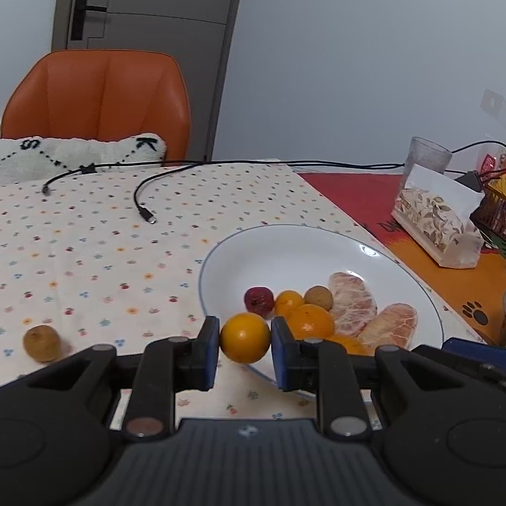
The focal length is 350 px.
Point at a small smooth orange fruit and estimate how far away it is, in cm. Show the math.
Position in the image: (244, 336)
Opposite edges: (245, 312), (245, 363)
Apparent size = 363 − 312 = 51 px
Real size ≈ 2.1 cm
Distance = focal length × real size / apparent size = 350 × 2.1 / 51 = 14.4 cm
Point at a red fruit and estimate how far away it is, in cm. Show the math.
Position in the image: (259, 300)
Opposite edges: (244, 294), (274, 306)
Apparent size = √((274 − 244)² + (306 − 294)²) = 32 px
Real size ≈ 2.6 cm
Distance = focal length × real size / apparent size = 350 × 2.6 / 32 = 28.4 cm
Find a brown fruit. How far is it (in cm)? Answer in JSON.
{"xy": [41, 342], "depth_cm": 19.9}
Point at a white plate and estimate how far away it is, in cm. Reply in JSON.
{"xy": [280, 257], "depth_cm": 33.9}
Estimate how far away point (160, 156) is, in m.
0.74
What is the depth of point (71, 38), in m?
1.22
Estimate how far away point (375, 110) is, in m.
0.98
